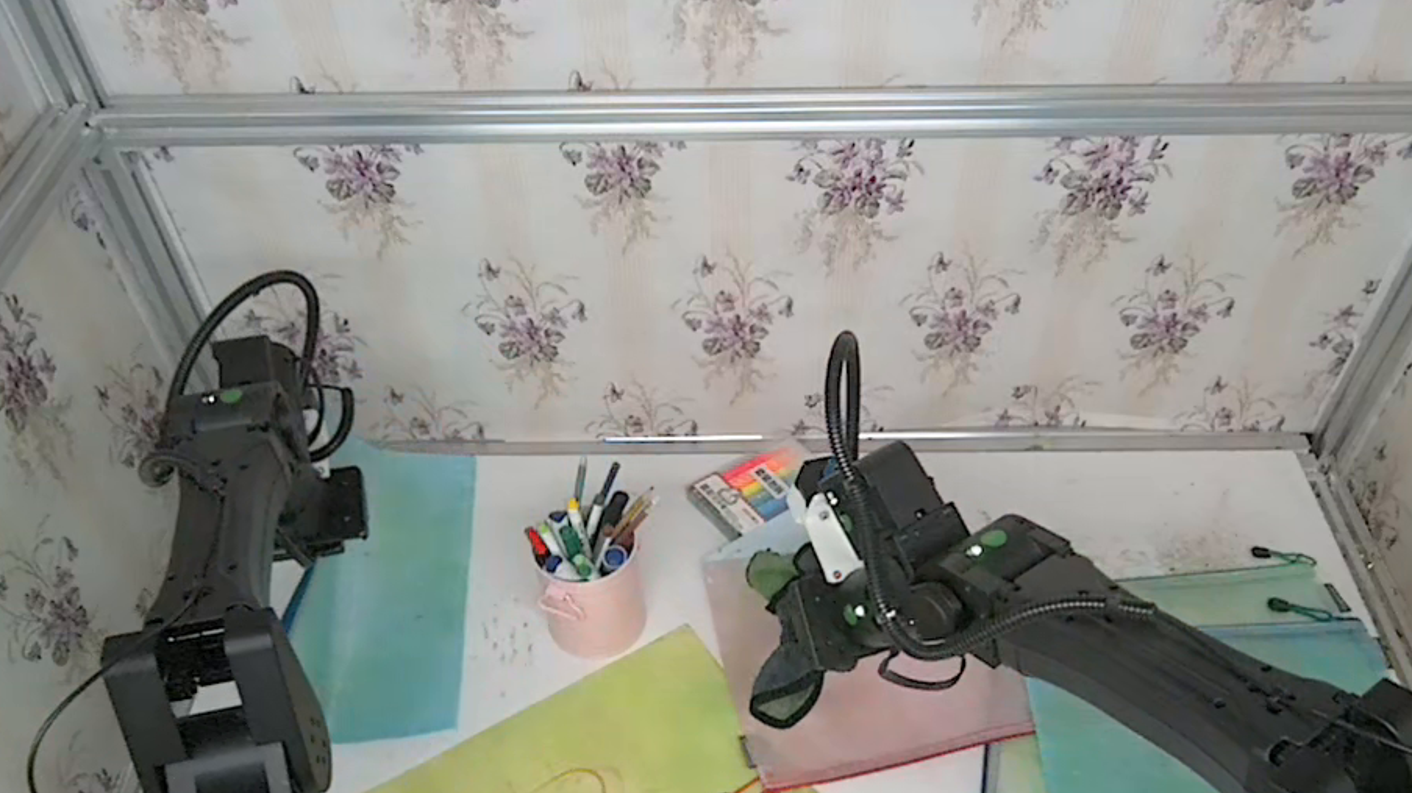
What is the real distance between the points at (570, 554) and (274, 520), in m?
0.27
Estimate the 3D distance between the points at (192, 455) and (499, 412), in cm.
50.2
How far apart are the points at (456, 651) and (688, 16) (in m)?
0.59
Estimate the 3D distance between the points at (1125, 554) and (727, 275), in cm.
48.7
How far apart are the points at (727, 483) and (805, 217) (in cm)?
27.6
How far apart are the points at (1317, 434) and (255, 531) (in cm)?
109.7
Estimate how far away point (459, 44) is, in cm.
94.9
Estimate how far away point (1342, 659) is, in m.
1.07
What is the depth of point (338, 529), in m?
0.95
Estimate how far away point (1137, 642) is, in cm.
58.2
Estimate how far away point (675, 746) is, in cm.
100.9
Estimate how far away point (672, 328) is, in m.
1.18
